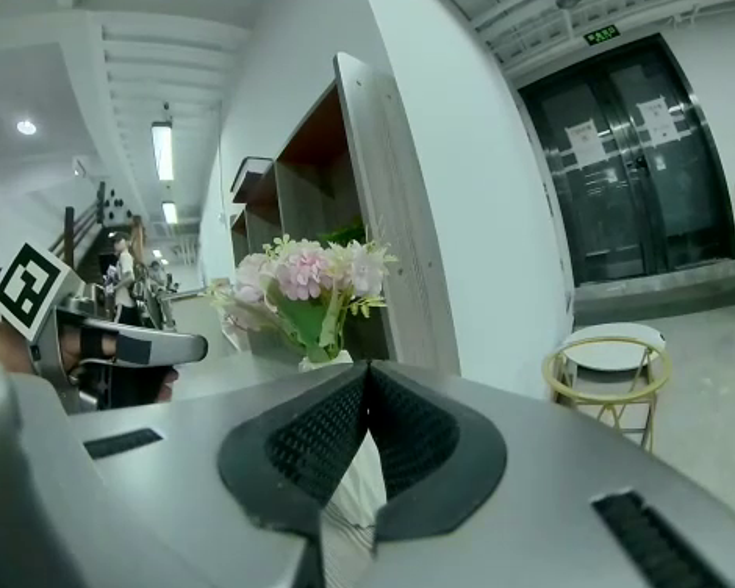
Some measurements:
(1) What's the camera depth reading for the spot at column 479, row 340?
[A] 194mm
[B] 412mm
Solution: B
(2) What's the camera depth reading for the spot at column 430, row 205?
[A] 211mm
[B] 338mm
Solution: B
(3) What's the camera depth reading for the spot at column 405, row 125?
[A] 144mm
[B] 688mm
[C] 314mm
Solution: C
